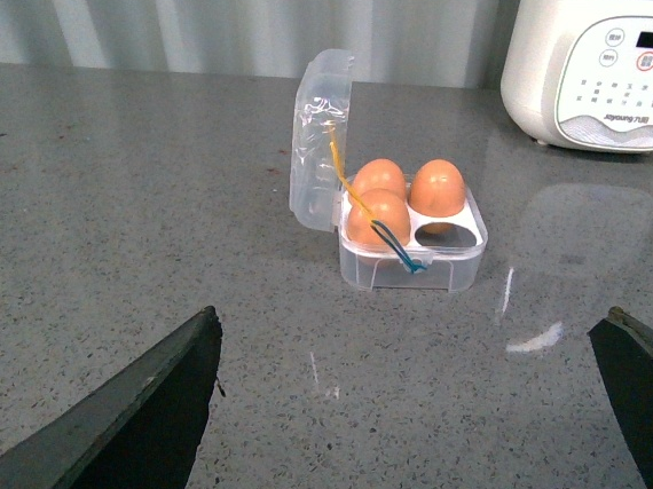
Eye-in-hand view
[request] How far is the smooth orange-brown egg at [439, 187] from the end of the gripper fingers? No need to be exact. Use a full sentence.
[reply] Right now, the smooth orange-brown egg at [439, 187] is 23 centimeters from the gripper tips.
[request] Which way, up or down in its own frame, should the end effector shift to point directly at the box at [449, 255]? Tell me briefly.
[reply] You'd move down.
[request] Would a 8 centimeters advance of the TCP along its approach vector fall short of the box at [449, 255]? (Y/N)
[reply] Y
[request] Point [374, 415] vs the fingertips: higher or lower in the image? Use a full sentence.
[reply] Point [374, 415] is lower in the image.
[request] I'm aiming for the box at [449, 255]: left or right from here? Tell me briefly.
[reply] The box at [449, 255] lies to the gripper's right.
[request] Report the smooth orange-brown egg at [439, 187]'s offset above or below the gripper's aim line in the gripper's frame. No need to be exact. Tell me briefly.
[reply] Move the gripper 7 centimeters down.
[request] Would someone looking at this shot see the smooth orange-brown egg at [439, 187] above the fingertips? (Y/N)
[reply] Y.
